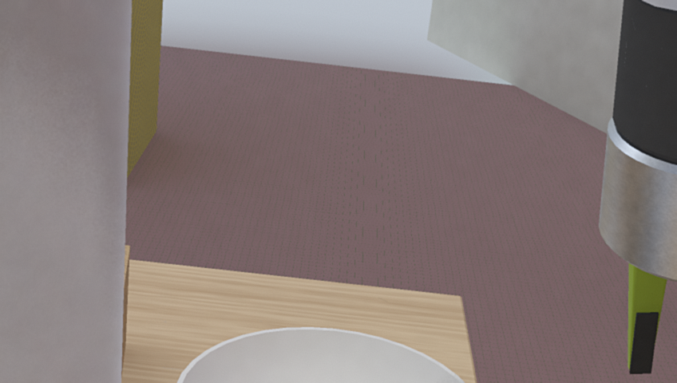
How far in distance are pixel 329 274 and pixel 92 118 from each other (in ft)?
8.971

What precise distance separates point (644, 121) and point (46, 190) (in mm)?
237

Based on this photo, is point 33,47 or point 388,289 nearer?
point 33,47

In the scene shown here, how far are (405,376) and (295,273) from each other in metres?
2.259

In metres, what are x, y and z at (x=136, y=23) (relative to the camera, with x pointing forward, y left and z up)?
(3.322, 0.626, 0.522)

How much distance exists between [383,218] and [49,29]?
3176 millimetres

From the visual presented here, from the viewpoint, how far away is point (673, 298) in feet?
9.965

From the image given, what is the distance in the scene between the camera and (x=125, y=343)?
2.424ft

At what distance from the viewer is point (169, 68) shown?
15.658 ft

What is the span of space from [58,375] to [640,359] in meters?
0.352

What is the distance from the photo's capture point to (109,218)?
238mm

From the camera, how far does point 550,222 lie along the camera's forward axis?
3.498 m

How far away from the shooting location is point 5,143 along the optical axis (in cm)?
20.6

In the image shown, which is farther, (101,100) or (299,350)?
(299,350)

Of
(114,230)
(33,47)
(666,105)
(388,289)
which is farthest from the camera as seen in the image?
(388,289)

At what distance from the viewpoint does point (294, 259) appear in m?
3.007

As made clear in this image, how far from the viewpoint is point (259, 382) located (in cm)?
66.8

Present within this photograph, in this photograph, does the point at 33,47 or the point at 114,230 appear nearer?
the point at 33,47

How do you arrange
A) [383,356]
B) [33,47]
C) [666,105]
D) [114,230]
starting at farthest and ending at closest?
[383,356] > [666,105] > [114,230] > [33,47]

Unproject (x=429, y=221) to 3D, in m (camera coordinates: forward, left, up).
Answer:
(3.389, -0.290, -0.095)

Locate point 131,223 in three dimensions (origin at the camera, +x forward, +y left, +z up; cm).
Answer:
(312.3, 60.5, -9.2)

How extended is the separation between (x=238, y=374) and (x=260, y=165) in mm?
3058

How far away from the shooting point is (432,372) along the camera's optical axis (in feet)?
2.177
